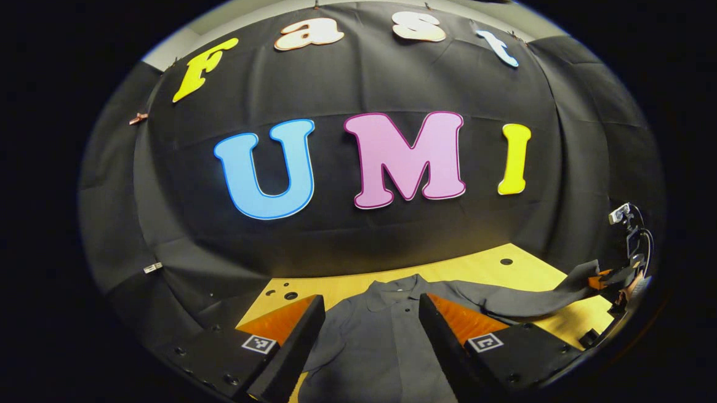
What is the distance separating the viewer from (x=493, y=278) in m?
0.51

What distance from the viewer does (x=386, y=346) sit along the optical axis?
1.124 ft

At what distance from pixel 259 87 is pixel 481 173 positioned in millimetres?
791

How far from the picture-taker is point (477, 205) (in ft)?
1.96

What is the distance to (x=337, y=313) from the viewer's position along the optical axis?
504 mm

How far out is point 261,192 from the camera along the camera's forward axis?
55.5cm

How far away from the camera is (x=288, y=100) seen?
489mm

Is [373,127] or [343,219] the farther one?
[343,219]

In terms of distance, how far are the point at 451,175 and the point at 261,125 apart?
605mm

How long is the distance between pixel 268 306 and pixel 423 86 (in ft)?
3.19

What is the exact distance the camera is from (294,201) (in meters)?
0.57

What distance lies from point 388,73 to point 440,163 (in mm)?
362

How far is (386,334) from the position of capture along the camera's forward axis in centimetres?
39.1

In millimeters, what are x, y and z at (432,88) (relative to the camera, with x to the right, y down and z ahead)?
(221, -403, 486)

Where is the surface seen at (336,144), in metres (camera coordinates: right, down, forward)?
(-0.062, -0.182, 0.535)

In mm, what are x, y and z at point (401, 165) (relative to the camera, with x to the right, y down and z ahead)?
(122, -119, 546)

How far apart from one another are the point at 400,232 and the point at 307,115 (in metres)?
0.50

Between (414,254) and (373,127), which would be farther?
(414,254)

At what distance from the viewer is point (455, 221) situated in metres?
0.62

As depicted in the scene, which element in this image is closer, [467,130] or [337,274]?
[467,130]

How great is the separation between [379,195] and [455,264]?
1.423 feet
